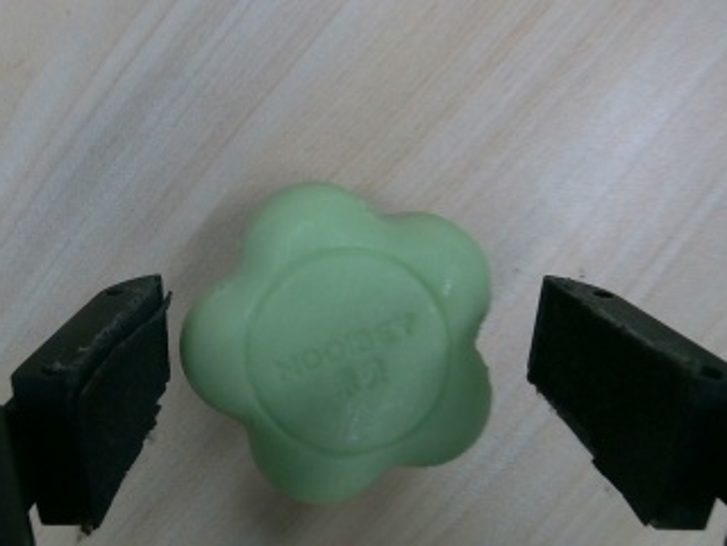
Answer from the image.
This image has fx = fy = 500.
**Question:** Can you estimate how wide the green soap actually is, in m?
**Answer:** ~0.058 m

**Question:** The green soap — depth, in m?
**Answer:** ~0.093 m

